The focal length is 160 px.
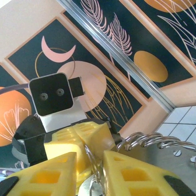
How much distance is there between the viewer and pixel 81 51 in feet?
2.60

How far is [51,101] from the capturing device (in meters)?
0.17

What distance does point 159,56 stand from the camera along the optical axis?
64.5cm

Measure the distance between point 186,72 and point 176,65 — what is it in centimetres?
4.2

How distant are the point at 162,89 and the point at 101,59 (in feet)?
1.08

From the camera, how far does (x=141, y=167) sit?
71 mm

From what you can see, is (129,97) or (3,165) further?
(129,97)

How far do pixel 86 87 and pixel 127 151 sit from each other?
66.7 centimetres

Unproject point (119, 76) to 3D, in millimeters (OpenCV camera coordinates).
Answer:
(104, -105, 815)

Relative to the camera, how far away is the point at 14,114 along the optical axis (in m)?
0.69

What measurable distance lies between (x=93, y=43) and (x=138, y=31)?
25.5 centimetres

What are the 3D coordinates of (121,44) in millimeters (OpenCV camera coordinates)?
(109, -251, 763)

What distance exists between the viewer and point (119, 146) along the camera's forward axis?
4.49 inches

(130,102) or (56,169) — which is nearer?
(56,169)

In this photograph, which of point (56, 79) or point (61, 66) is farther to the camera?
point (61, 66)

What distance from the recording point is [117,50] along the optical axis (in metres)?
0.80

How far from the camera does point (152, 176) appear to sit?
0.208ft
